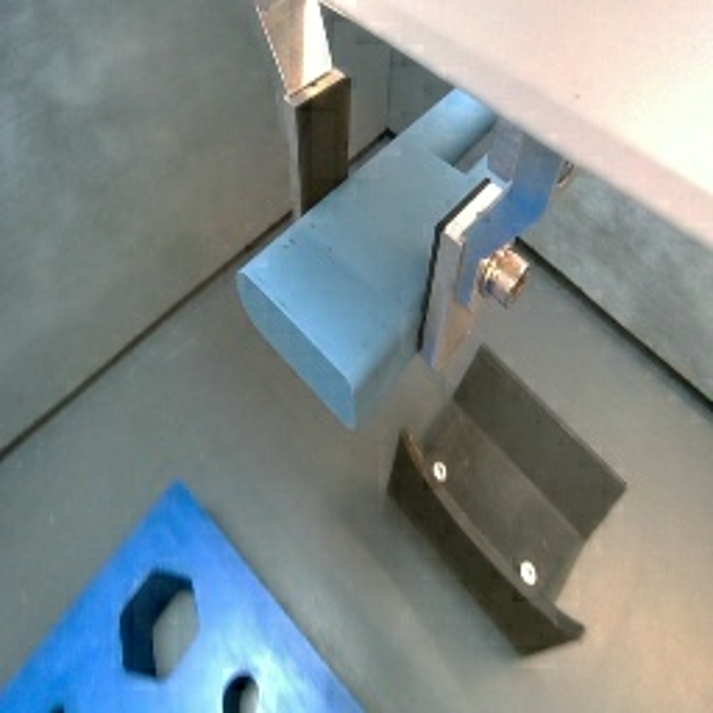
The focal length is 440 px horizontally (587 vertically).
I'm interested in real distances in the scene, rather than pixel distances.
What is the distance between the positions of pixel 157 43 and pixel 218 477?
0.26 meters

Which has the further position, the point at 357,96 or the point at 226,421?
the point at 357,96

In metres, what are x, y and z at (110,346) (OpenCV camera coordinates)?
(-0.190, -0.008, 0.346)

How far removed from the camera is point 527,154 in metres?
0.10

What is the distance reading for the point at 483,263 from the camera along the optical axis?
0.367 ft

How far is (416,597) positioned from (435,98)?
1.176 feet

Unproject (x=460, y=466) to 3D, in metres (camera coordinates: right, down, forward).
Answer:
(0.083, 0.059, 0.321)

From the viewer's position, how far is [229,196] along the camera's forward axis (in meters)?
0.39

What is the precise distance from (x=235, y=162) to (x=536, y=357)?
29.1 centimetres

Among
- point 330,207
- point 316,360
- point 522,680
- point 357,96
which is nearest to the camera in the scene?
point 316,360

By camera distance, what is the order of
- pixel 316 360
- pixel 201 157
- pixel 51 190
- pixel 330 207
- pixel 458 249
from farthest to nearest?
1. pixel 201 157
2. pixel 51 190
3. pixel 330 207
4. pixel 316 360
5. pixel 458 249

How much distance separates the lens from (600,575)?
29.9 centimetres

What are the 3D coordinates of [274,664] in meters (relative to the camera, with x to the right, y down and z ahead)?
(-0.039, 0.120, 0.227)

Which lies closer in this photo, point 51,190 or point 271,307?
point 271,307

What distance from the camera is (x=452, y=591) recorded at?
0.29 metres

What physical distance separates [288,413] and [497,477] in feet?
0.53

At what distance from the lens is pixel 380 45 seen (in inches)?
17.96

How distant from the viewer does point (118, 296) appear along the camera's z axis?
1.134 feet

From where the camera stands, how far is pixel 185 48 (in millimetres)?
354

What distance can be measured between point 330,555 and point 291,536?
0.095 ft

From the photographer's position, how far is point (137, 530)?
25.3cm

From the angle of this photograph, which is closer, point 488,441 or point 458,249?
point 458,249

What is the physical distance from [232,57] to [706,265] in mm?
412
